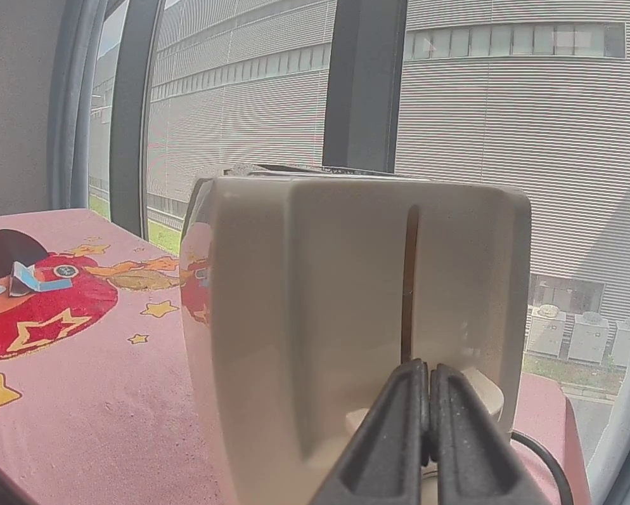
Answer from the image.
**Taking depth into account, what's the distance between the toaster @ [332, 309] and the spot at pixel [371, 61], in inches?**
about 25 inches

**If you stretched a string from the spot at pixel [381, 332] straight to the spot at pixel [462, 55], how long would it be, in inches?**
about 24 inches

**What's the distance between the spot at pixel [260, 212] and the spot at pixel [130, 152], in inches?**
about 70 inches

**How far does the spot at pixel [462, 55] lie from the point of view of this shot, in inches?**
about 19 inches

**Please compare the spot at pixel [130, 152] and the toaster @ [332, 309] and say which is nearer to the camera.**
the toaster @ [332, 309]

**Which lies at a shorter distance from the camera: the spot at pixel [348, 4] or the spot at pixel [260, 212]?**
the spot at pixel [260, 212]

